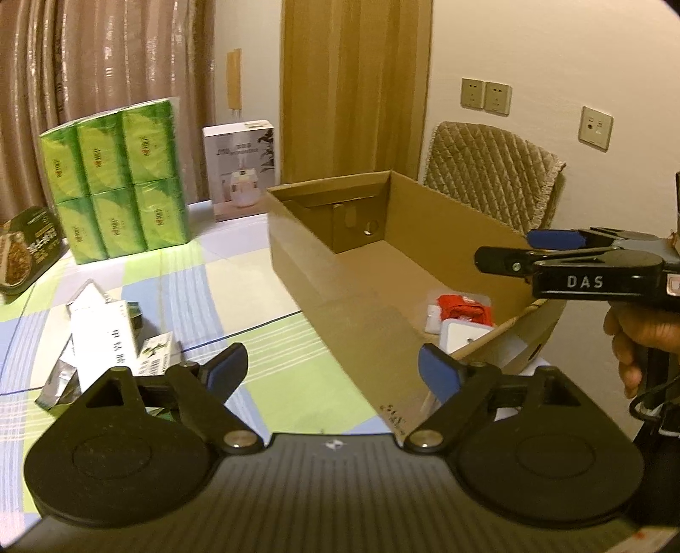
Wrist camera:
Q: Where along the depth axis is the spot at pixel 235,61, counting from the camera?
A. 1824 mm
B. 187 mm
C. 400 mm
D. 854 mm
A: D
Q: Estimate the camera's range to the spot at pixel 511,34.
A. 1717 mm
B. 321 mm
C. 981 mm
D. 561 mm
A: D
Q: Let me check the distance from the spot at pixel 503,146 to the spot at pixel 355,140.
A. 259 mm
B. 407 mm
C. 640 mm
A: B
